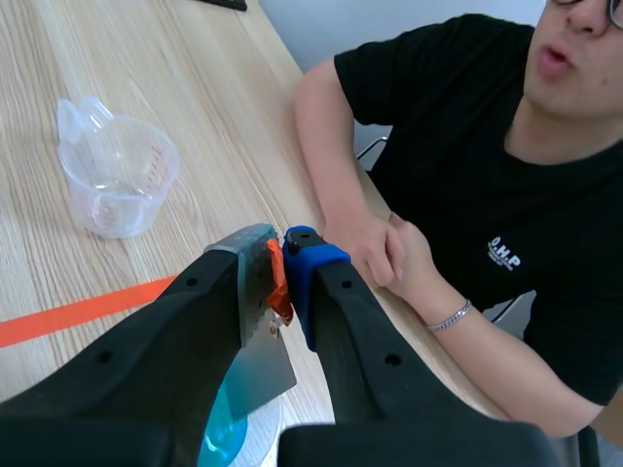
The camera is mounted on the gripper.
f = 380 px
**How far from the camera would you say the spot at pixel [602, 151] is?**
About 44.8 cm

**Camera-to-spot at pixel [185, 233] range?**
About 41.3 cm

**Based on this photo, what's the distance between the spot at pixel [335, 165] and the spot at pixel [27, 362]?**
About 38.9 cm

**How much extra depth does the spot at pixel [335, 165] have over the spot at pixel [45, 110]?**
About 11.5 cm

